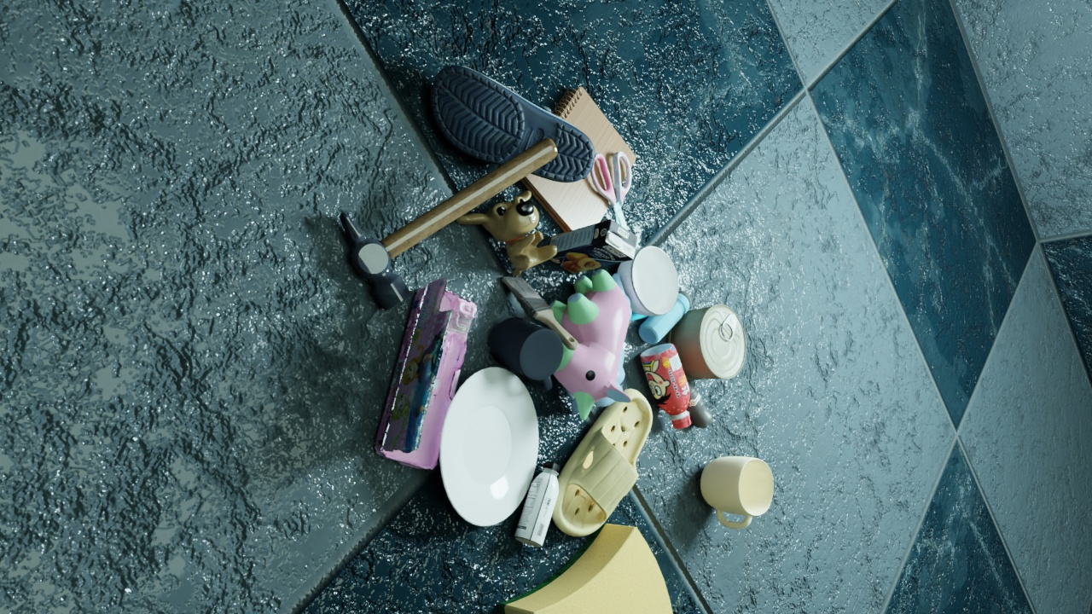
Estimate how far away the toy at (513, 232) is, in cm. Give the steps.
Edge pixels: (460, 224), (529, 191)
True span parallel to the image plane ≈ 10.6 cm
Span in pixels = √((529 − 460)² + (224 − 191)²) = 76 px
Focal length ≈ 780 px
Depth = focal length × true span / span in pixels = 780 × 10.6 / 76 = 108.8 cm
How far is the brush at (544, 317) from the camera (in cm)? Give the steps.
Edge pixels: (505, 276), (575, 349)
True span parallel to the image plane ≈ 14.2 cm
Span in pixels = √((575 − 505)² + (349 − 276)²) = 101 px
Depth = focal length × true span / span in pixels = 780 × 14.2 / 101 = 109.7 cm
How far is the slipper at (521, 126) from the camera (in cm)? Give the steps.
Edge pixels: (430, 91), (590, 171)
True span parallel to the image plane ≈ 25.3 cm
Span in pixels = √((590 − 430)² + (171 − 91)²) = 179 px
Depth = focal length × true span / span in pixels = 780 × 25.3 / 179 = 110.2 cm
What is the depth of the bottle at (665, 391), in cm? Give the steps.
Edge pixels: (655, 345), (682, 429)
True span parallel to the image plane ≈ 14.4 cm
Span in pixels = √((682 − 655)² + (429 − 345)²) = 88 px
Depth = focal length × true span / span in pixels = 780 × 14.4 / 88 = 127.6 cm
